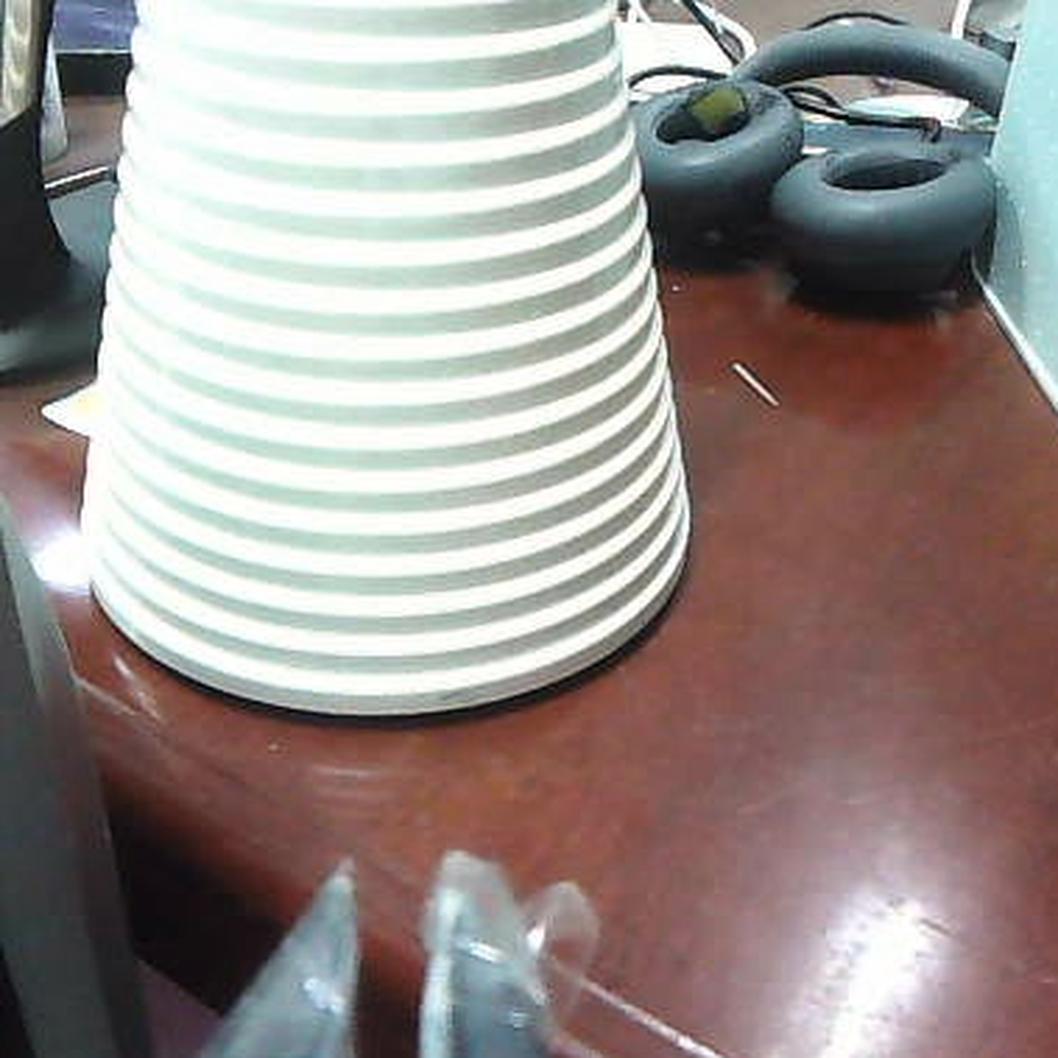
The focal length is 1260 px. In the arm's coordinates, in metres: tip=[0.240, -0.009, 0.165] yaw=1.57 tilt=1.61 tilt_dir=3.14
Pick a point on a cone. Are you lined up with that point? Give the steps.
Cone: pixel (395, 227)
Where the gripper would land if lowered straight down: below the image
Offset right in the image ≈ -0.016 m
Offset up in the image ≈ 0.184 m
Image right, in the arm's axes = (cos(yaw), sin(yaw)) = (cos(1.57), sin(1.57)) = (0.001, 1.000)
Image up, in the arm's axes = (-sin(yaw), cos(yaw)) = (-1.000, 0.001)
Move = offset right * image right + offset up * image up = -0.016 * (0.001, 1.000) + 0.184 * (-1.000, 0.001) = (-0.184, -0.016) m
Target = tip + move = (0.240, -0.009) + (-0.184, -0.016) = (0.056, -0.025) m
Distance to move = sqrt((-0.184)^2 + (-0.016)^2) = 0.185 m
Lined up (within 0.02 m)? 0.185 >= 0.02, so no
